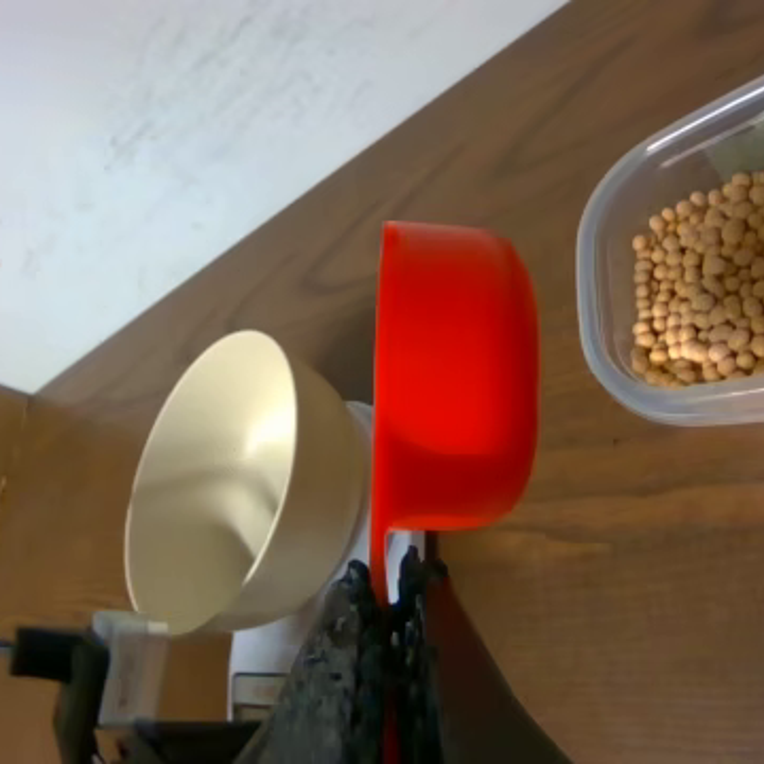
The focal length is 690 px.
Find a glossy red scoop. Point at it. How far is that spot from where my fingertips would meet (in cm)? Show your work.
Where the fingertips would meet: at (367, 631), depth: about 9.5 cm
Glossy red scoop: at (457, 346), depth: about 8.9 cm
Forward = object depth - fingertip depth = 8.9 - 9.5 = -0.6 cm
Right of the fingertips: about 1.2 cm
Down from the fingertips: about -3.9 cm
Distance = sqrt(forward^2 + right^2 + down^2) = sqrt((-0.6)^2 + 1.2^2 + (-3.9)^2) = 4.1 cm
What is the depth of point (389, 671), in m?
0.074
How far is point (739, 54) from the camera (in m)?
0.332
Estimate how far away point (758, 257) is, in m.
0.238
